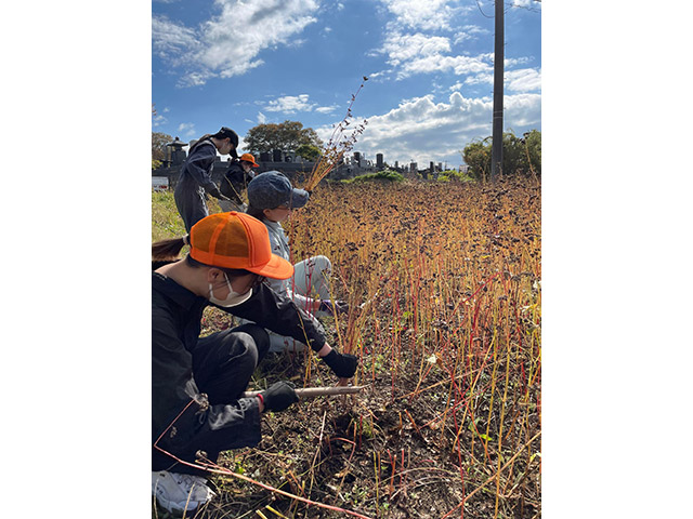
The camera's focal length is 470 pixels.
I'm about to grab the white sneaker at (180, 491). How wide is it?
0.11 m.
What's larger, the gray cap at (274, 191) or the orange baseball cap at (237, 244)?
The orange baseball cap.
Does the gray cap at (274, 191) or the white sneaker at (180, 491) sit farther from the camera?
The gray cap.
